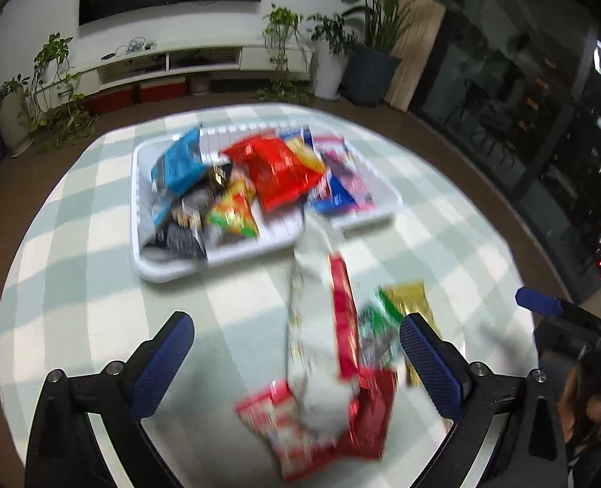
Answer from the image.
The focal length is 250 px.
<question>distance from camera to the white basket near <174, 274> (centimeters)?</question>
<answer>17.1 cm</answer>
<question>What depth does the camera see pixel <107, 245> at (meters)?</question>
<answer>0.194 m</answer>
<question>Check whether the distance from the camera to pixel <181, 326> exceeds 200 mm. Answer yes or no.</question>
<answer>No</answer>
